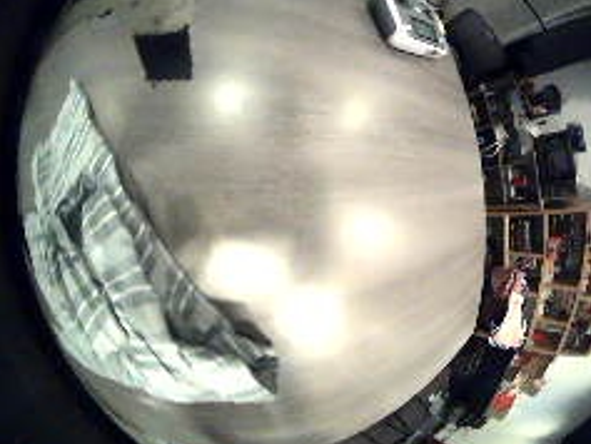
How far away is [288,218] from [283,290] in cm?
7.5

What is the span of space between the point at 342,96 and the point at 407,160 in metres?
0.13

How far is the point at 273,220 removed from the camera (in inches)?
7.53

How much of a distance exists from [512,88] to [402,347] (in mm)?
2185

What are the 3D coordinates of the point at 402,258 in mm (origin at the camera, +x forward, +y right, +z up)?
(233, 143, -57)

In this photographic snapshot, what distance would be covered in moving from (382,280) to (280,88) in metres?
0.27

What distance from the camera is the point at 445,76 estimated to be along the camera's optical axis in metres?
0.24

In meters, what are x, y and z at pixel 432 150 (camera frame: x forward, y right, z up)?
(0.235, 0.221, 0.111)

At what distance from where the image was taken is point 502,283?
742mm

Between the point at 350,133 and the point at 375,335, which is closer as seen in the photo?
the point at 350,133

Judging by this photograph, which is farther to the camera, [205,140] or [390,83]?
[390,83]

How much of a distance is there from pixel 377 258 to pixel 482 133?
6.350 feet

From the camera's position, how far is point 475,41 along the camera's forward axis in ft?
1.28

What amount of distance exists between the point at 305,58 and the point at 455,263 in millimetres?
418

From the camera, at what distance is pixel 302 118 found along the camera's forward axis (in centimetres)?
18.7

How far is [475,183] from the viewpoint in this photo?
27.3 centimetres

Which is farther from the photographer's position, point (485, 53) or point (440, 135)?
point (485, 53)

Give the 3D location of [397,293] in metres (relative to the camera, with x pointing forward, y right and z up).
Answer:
(0.236, 0.135, -0.107)

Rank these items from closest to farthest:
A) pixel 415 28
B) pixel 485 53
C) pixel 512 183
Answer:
pixel 415 28, pixel 485 53, pixel 512 183

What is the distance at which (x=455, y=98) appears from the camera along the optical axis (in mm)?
247

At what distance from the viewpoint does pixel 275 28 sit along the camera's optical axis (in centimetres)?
16.5

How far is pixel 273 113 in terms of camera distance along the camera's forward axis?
0.18 meters

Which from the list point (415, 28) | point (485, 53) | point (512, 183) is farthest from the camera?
point (512, 183)
